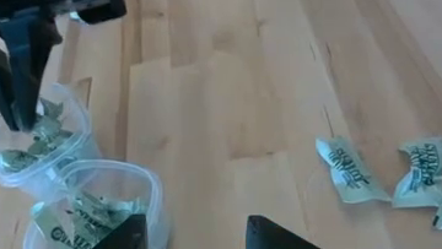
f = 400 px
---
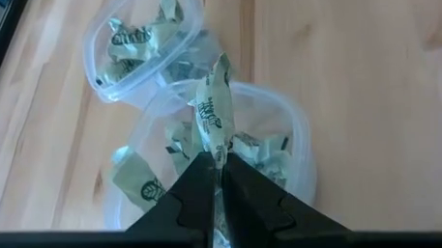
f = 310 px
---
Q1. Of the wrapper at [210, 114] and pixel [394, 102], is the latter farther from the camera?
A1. yep

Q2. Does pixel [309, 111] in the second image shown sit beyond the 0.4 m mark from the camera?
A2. nope

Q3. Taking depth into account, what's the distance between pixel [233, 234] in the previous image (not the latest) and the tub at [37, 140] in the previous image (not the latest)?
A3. 0.165 m

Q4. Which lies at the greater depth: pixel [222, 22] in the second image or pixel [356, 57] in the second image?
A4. pixel [222, 22] in the second image

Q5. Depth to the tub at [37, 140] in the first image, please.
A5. 0.292 m

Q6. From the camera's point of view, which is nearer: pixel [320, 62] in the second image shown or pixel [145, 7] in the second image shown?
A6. pixel [320, 62] in the second image shown

